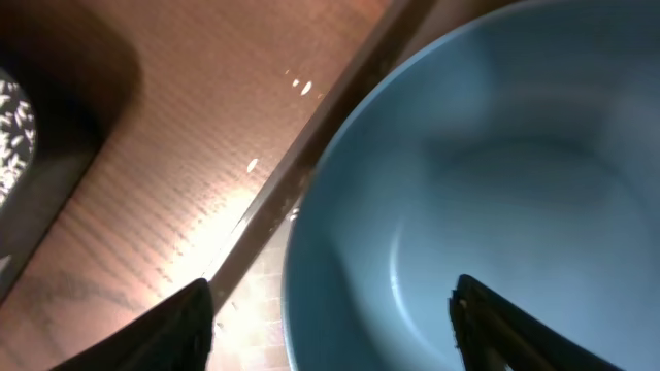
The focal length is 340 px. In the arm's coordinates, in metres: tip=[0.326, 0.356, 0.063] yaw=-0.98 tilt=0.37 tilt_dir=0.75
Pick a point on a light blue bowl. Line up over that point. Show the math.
Light blue bowl: pixel (487, 180)
Spot straight below the gripper: (333, 262)
Gap right in the picture ~ 0.071 m
Gap up in the picture ~ 0.033 m
Picture right, in the arm's axes = (cos(yaw), sin(yaw)) = (cos(-0.98), sin(-0.98)) = (0.557, -0.830)
Picture up, in the arm's axes = (-sin(yaw), cos(yaw)) = (0.830, 0.557)
Move = gap right * picture right + gap up * picture up = 0.071 * (0.557, -0.830) + 0.033 * (0.830, 0.557) = (0.067, -0.041) m
Target = tip + move = (0.326, 0.356) + (0.067, -0.041) = (0.393, 0.315) m
Length of the move = sqrt(0.067**2 + (-0.041)**2) = 0.079 m
Already lined up (within 0.02 m)? 0.079 >= 0.02, so no
